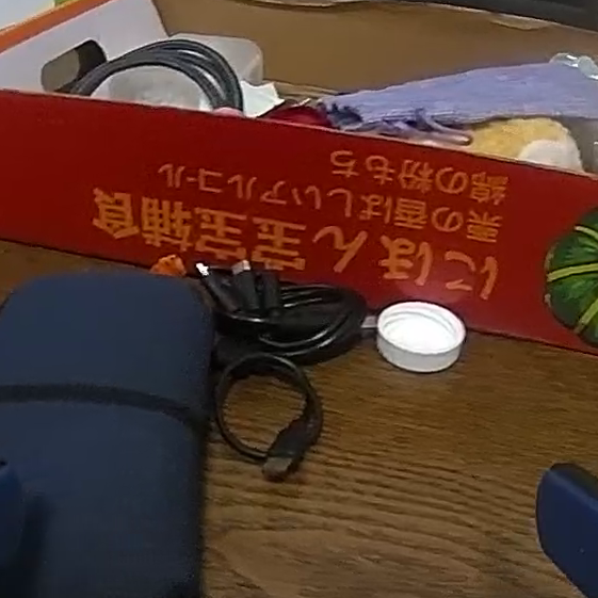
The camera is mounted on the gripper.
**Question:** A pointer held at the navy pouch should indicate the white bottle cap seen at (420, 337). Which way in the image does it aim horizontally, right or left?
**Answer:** Right.

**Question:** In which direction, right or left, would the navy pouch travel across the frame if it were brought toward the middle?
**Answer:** Right.

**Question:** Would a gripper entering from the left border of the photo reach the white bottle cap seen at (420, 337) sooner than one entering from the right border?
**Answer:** No.

